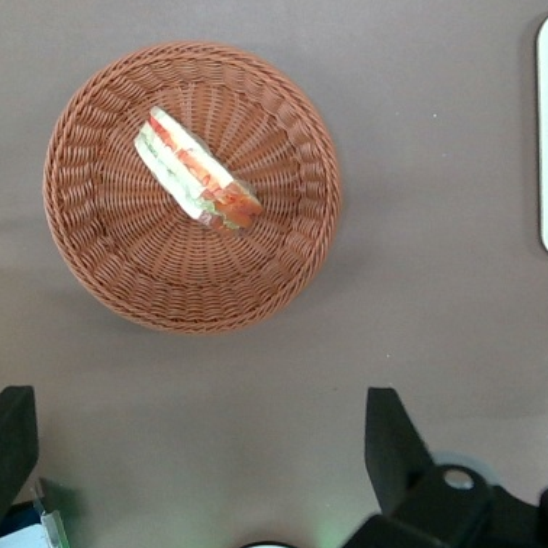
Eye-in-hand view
[request] To tow the reddish-brown wicker basket near (x=76, y=223) toward the nearer side edge of the picture, do you pull it left?
[reply] Yes.
[request] Would taping a card over the right half of the image leave the reddish-brown wicker basket near (x=76, y=223) mostly uncovered?
[reply] Yes.
